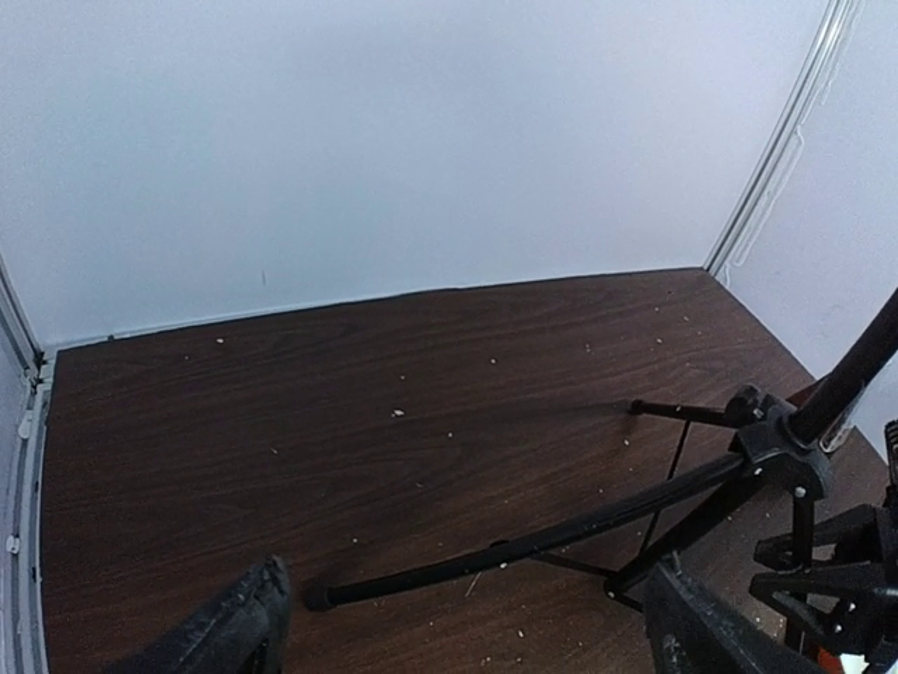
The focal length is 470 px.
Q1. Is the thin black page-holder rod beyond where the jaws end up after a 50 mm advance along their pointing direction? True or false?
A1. true

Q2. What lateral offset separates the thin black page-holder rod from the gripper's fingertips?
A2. right by 155 mm

